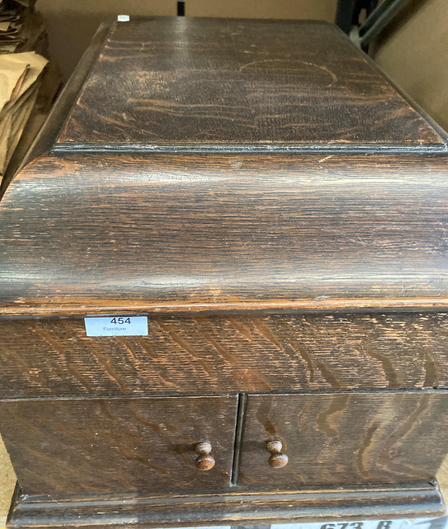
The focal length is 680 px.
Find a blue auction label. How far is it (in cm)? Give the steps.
Location: (117, 326)
Edge pixels: (86, 326), (147, 325)
Span in the image = √((147 - 86)² + (326 - 325)²) = 61 px
True span ≈ 5.5 cm
Distance = focal length · true span / span in the image = 680 · 5.5 / 61 = 61.3 cm
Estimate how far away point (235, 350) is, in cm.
63.7
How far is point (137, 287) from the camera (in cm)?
59.2
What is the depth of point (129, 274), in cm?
59.4
